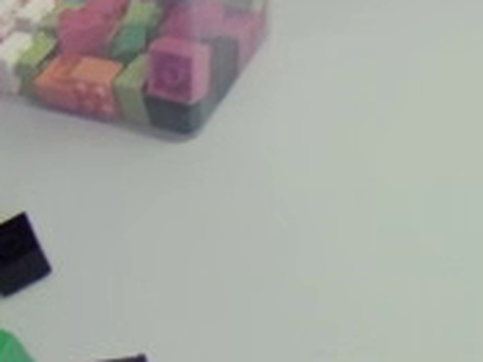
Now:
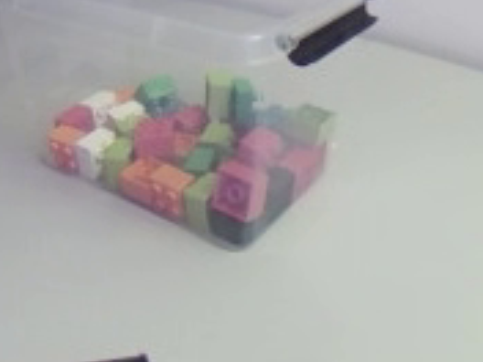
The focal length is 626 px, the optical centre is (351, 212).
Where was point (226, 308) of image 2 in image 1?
[188, 209]
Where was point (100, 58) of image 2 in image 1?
out of view
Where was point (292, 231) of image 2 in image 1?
[241, 107]
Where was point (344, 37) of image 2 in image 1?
out of view
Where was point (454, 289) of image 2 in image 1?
[444, 144]
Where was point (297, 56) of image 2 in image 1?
out of view
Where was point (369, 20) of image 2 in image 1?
out of view
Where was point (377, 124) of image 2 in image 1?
out of view
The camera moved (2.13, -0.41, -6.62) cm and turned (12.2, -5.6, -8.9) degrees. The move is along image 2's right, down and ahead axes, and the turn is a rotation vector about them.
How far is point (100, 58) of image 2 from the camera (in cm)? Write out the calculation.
Same point in image 1: out of view, so can't triangulate
Estimated depth ≈ 39.3 cm
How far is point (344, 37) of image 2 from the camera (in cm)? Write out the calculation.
Same point in image 1: out of view, so can't triangulate
Estimated depth ≈ 39.5 cm
